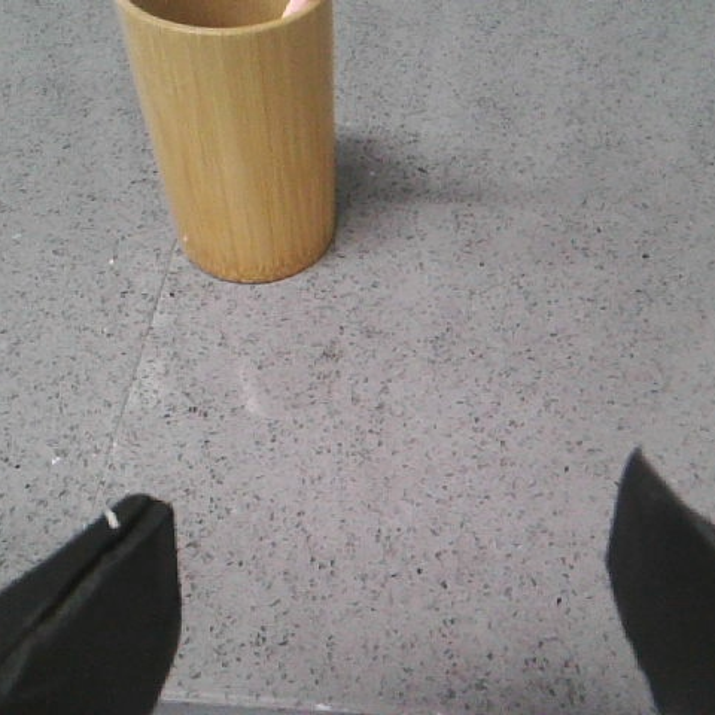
Taken left-right from the claw, the yellow-brown bamboo holder @ [233, 75] is located 0.05 meters left.
The z-distance from the camera to the yellow-brown bamboo holder @ [233, 75] is 0.26 meters.
In the wrist view, the vertical jog that puts the tool tip in line with the yellow-brown bamboo holder @ [233, 75] is 0.07 meters up.
